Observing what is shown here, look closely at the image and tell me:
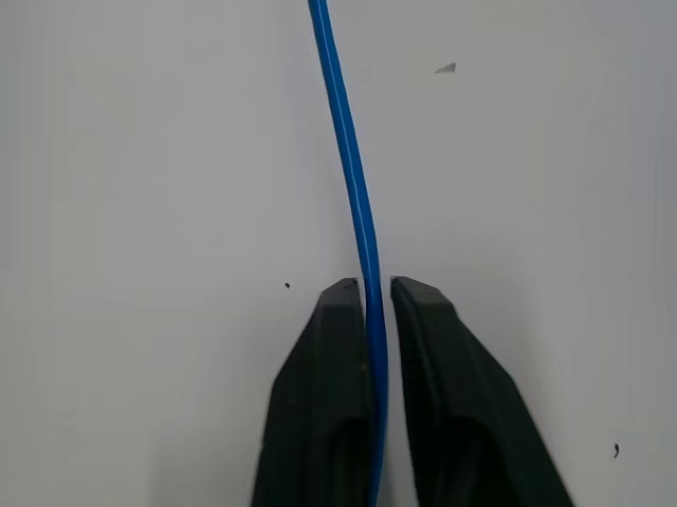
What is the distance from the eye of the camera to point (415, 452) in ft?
0.235

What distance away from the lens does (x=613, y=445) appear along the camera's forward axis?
0.350 ft

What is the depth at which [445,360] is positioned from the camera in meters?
0.066

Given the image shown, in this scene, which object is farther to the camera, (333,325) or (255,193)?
(255,193)

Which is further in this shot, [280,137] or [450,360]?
[280,137]

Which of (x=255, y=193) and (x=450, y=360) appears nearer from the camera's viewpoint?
(x=450, y=360)

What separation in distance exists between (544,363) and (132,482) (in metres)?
0.108

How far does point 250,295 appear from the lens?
10.8 centimetres

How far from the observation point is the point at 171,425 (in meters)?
0.102

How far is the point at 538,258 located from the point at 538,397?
38mm

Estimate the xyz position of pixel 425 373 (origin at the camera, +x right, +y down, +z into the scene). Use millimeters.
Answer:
(15, 19, 66)

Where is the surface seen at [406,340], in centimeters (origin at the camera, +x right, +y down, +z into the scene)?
(1.4, 1.6, 7.8)

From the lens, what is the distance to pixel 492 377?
6.5cm

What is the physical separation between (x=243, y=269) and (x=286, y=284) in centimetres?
1.2

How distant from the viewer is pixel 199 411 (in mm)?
102

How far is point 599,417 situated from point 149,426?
11.5cm

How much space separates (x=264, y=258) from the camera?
11.1 centimetres

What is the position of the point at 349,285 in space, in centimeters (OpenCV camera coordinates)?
(0.4, 0.7, 8.8)

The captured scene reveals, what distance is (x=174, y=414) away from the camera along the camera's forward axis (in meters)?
0.102

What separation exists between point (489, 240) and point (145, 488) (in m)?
0.108

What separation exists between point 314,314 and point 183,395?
4.8 cm
